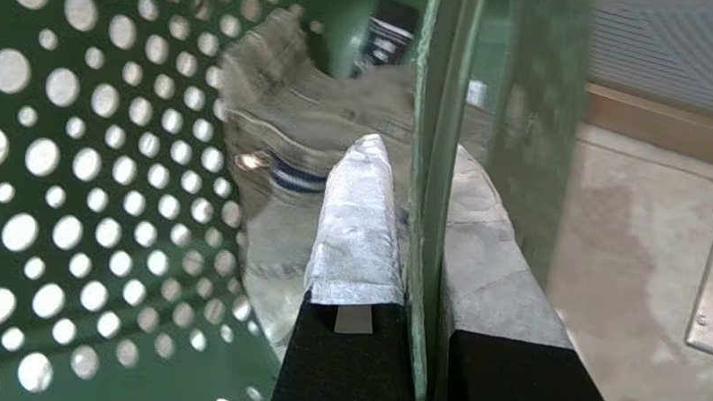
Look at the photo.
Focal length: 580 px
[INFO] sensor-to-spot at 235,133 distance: 380 mm
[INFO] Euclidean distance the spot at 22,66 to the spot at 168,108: 97 mm
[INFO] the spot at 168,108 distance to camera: 346 mm
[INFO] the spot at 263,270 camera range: 396 mm
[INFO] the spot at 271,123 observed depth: 373 mm
